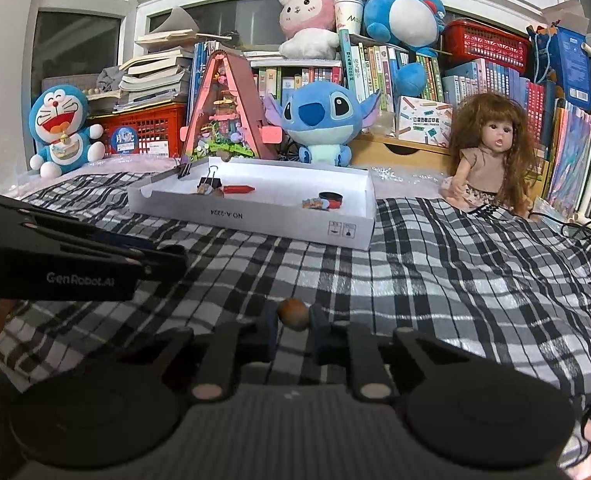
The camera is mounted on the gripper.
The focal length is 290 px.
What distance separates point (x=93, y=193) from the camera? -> 39.4 cm
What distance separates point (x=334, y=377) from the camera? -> 15.0 cm
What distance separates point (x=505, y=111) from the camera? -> 37.4 cm
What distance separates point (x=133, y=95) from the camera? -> 57.9 cm
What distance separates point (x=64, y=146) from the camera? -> 52.9 cm
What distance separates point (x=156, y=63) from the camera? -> 53.2 cm
